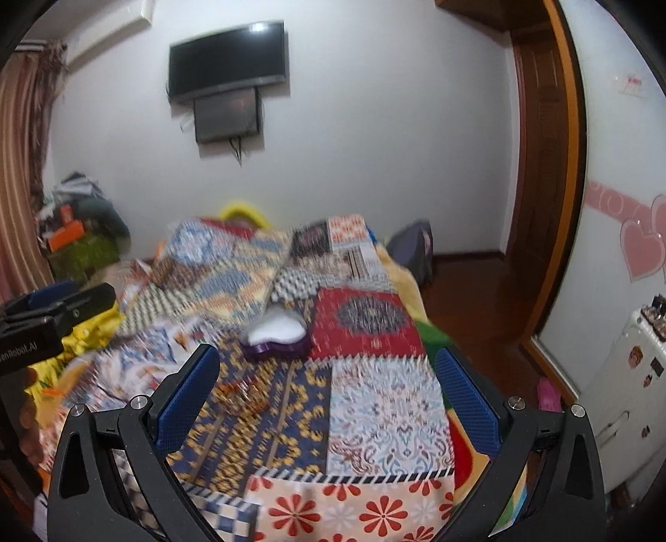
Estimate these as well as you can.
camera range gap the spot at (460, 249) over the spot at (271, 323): 1.45 metres.
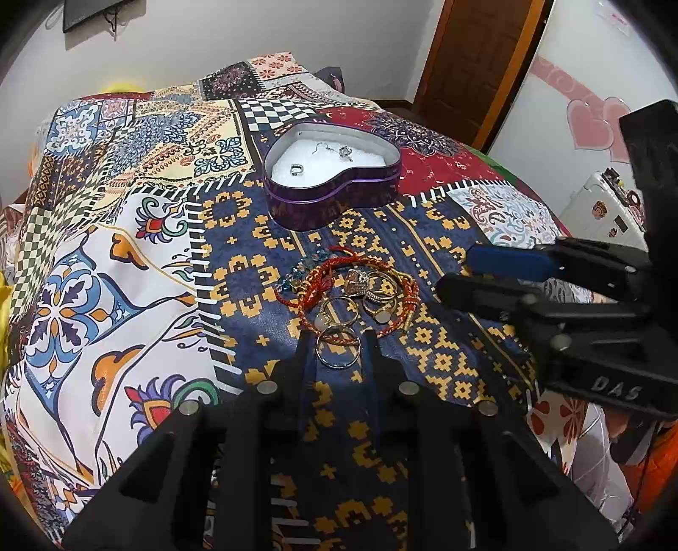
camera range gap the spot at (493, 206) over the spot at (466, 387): 0.08 metres.
